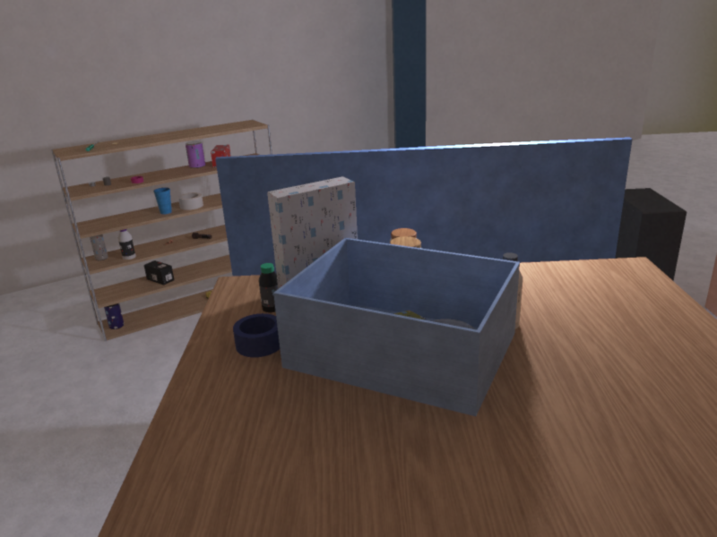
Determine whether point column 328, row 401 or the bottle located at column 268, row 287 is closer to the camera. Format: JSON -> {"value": "point column 328, row 401"}
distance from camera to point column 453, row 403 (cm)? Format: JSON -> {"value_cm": 105}
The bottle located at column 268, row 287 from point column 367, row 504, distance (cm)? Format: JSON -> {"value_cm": 64}
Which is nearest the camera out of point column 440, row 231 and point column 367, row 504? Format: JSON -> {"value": "point column 367, row 504"}
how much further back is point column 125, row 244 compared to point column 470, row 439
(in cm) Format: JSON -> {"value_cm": 156}
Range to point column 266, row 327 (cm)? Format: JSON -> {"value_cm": 132}
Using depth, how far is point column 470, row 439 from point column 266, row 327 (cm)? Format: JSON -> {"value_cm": 53}
